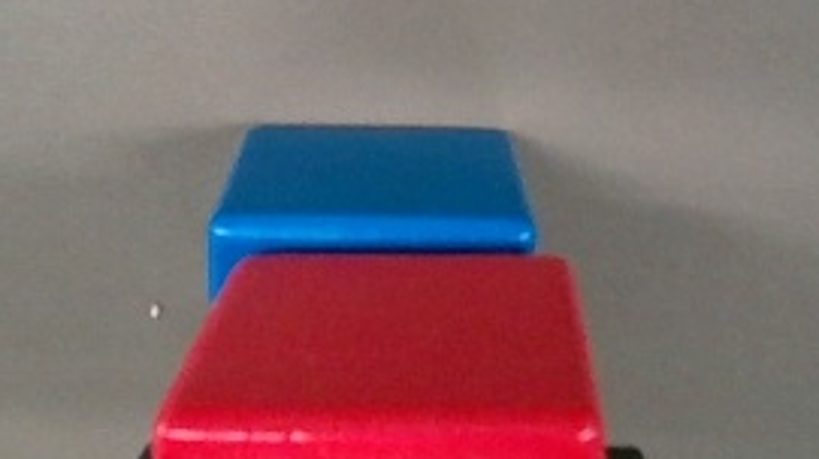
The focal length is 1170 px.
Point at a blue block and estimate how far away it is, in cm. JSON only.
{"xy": [312, 188], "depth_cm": 19.0}
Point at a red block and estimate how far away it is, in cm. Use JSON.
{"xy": [382, 436], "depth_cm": 13.0}
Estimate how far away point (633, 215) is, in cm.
22.9
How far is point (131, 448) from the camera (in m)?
0.238
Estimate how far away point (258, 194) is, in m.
0.187
